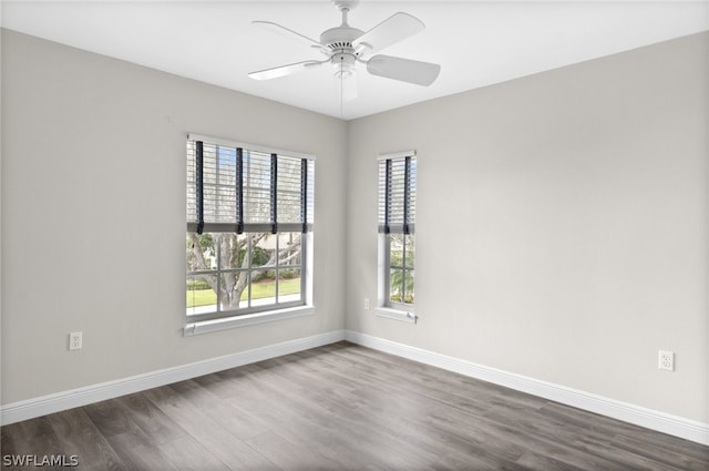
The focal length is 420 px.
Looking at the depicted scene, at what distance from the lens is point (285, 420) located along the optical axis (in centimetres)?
290

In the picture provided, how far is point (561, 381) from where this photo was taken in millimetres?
3273

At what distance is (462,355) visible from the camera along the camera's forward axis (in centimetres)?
389

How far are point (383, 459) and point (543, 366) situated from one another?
1.64m

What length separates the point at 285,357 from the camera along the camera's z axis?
14.1 ft

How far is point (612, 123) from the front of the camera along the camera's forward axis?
3029mm

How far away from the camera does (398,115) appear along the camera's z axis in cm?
442

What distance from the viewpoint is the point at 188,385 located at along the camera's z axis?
352cm

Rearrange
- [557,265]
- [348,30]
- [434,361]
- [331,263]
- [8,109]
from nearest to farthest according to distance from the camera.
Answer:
[348,30] → [8,109] → [557,265] → [434,361] → [331,263]

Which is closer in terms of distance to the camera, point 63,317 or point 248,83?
point 63,317

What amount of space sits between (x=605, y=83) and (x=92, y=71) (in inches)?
147

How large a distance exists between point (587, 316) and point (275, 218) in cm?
288

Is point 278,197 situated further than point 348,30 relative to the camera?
Yes

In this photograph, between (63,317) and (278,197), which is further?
(278,197)

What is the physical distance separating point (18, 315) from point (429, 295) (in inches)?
128

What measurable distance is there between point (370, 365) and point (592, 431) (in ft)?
6.31

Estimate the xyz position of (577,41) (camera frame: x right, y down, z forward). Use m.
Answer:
(1.49, -1.29, 2.82)

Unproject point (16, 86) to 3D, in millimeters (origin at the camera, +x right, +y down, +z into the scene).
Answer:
(-2221, -974, 2785)

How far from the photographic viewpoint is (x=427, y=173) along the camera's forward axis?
13.7 feet

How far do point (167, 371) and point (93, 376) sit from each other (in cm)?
55

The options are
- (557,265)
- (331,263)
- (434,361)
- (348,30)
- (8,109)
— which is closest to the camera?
(348,30)

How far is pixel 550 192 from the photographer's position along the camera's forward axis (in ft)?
11.0

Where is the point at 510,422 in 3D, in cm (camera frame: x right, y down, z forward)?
(107, 128, 290)
